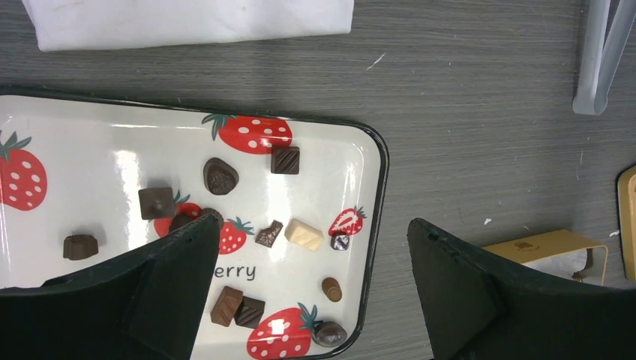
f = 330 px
the cream block at pixel <304, 233> L-R distance from jaws ... left 1.1 cm
the cream block at pixel <304, 233> forward offset from the jaw tips along the approach axis ... 8.6 cm
